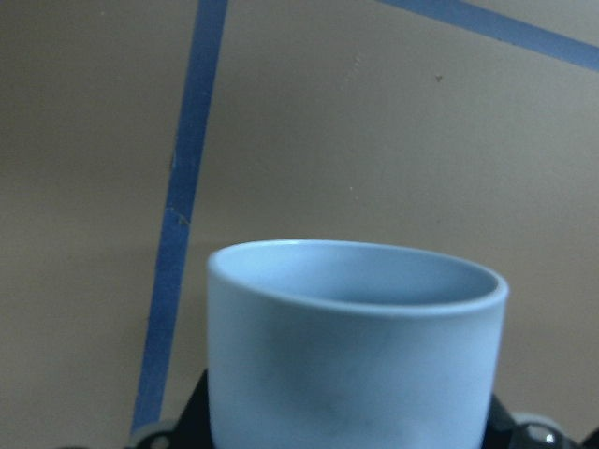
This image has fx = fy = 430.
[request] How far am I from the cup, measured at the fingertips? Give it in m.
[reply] 0.063
